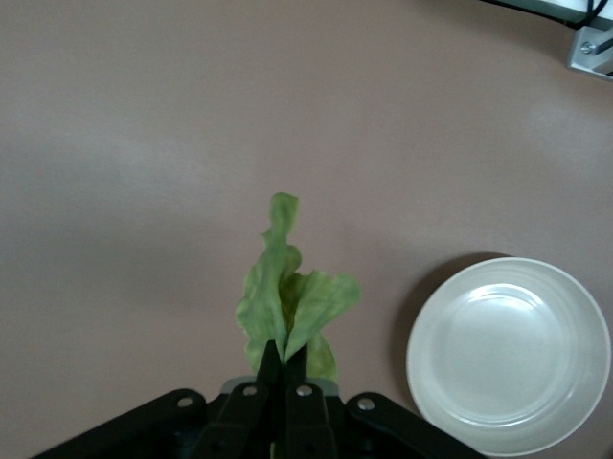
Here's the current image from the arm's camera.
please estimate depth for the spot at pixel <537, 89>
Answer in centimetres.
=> 36.8 cm
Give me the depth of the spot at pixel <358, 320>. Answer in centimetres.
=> 38.2 cm
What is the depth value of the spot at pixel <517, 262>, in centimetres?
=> 36.2 cm
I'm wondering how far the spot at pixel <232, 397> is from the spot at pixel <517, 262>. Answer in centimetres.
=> 33.8 cm
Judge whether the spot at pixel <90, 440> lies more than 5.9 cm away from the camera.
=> Yes
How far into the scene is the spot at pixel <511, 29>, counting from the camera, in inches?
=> 14.3 in
